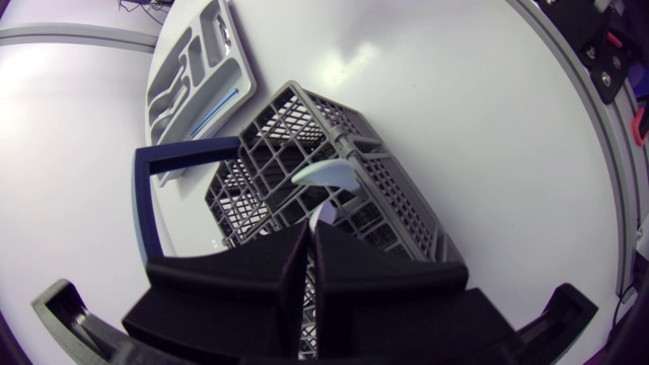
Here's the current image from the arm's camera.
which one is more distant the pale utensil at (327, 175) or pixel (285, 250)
That's the pale utensil at (327, 175).

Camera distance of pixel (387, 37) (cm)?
Around 22.0 cm.

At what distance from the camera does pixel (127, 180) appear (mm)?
I'd estimate 560 mm.

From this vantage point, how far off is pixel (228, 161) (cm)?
Its depth is about 18.0 cm.

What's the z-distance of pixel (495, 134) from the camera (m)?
That's 0.170 m.

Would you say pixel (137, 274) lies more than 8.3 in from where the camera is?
yes

